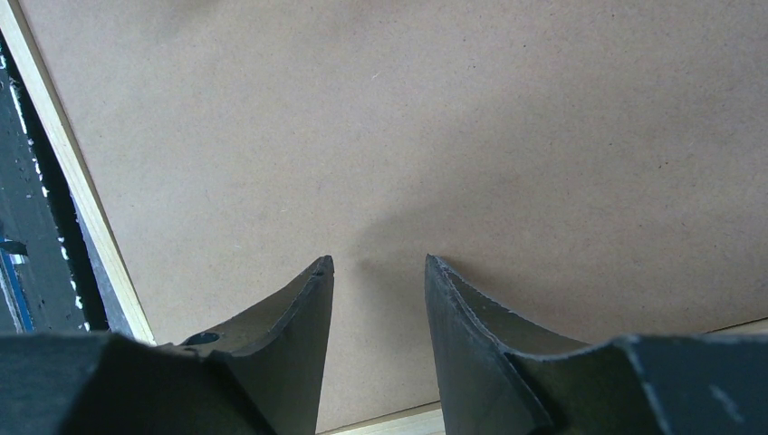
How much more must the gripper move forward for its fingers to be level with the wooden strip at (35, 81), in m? Something like 0.120 metres.
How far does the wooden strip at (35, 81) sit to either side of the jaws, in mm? About 197 millimetres left.
